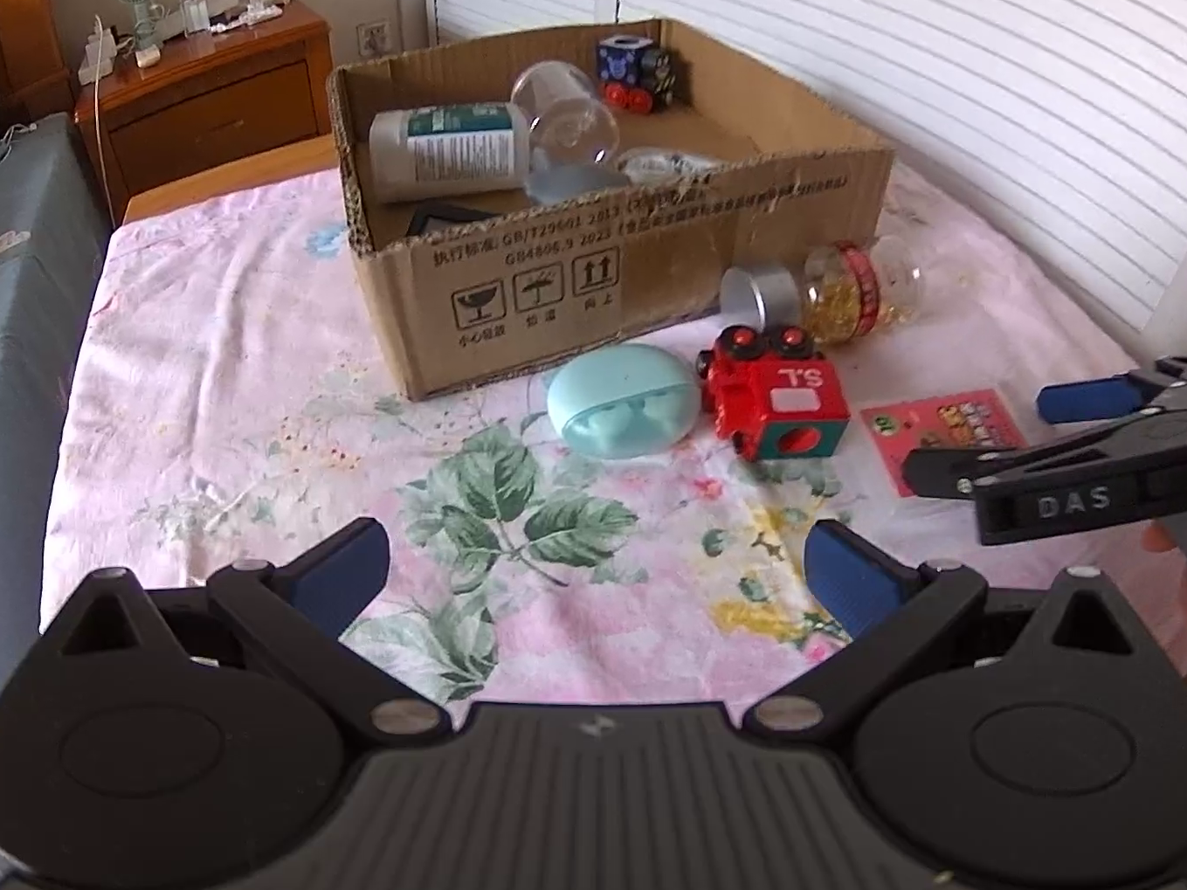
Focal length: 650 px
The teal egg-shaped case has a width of 6 cm.
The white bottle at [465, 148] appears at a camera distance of 32 cm.
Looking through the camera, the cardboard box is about 24 cm away.
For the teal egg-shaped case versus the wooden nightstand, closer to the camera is the teal egg-shaped case.
